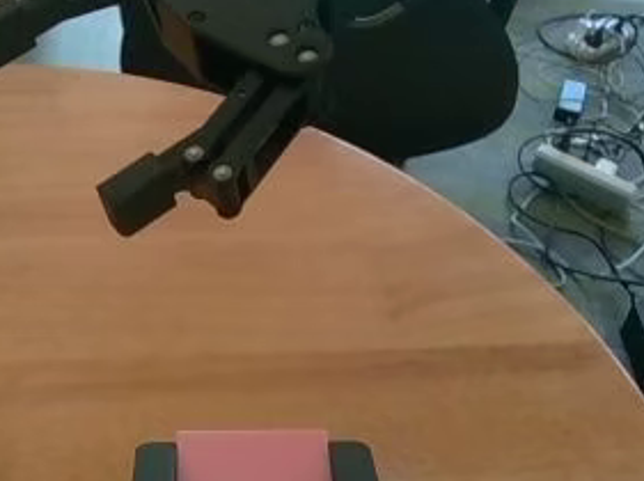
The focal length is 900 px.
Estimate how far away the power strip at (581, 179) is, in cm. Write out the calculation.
Real size ≈ 17.9 cm
Opposite edges: (535, 156), (629, 203)
Size in pixels = √((629 - 535)² + (203 - 156)²) = 105 px
Distance = focal length × real size / size in pixels = 900 × 17.9 / 105 = 153.4 cm
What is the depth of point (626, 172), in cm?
169.0
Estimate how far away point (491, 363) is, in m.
0.36
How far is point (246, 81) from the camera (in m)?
0.25
